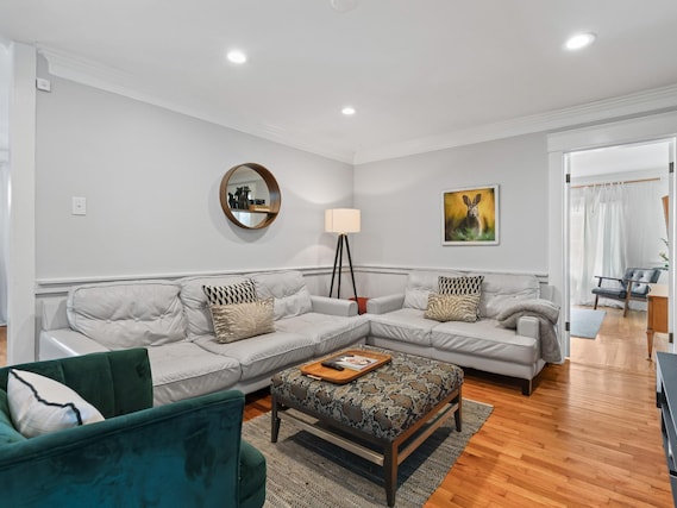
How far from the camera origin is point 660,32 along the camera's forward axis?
2.06 m

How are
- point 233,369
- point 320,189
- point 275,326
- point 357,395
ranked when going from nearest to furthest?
point 357,395, point 233,369, point 275,326, point 320,189

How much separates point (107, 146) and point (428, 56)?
7.88 ft

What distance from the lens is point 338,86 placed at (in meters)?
2.87

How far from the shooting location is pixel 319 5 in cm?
191

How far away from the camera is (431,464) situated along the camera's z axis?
1.90m

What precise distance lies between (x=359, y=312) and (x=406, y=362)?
6.22 feet

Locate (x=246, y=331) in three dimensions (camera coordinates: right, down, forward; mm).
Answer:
(-700, 596, 2797)

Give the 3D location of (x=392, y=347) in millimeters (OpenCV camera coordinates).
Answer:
(530, 924, 3513)

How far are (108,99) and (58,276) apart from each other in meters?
1.34

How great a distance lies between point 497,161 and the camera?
12.2 ft

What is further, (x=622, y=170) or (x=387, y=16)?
(x=622, y=170)

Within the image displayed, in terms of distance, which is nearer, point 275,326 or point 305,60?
point 305,60

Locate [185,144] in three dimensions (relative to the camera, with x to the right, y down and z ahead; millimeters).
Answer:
(-1330, -951, 3184)

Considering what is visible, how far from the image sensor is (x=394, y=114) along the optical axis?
11.4 feet

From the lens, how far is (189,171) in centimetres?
321

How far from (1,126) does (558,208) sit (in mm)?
5922

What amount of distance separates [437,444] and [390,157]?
134 inches

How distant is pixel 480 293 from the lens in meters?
3.47

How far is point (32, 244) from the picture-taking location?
2424mm

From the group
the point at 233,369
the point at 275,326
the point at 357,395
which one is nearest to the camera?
the point at 357,395

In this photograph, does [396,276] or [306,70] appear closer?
[306,70]

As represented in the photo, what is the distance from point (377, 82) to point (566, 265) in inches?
97.1
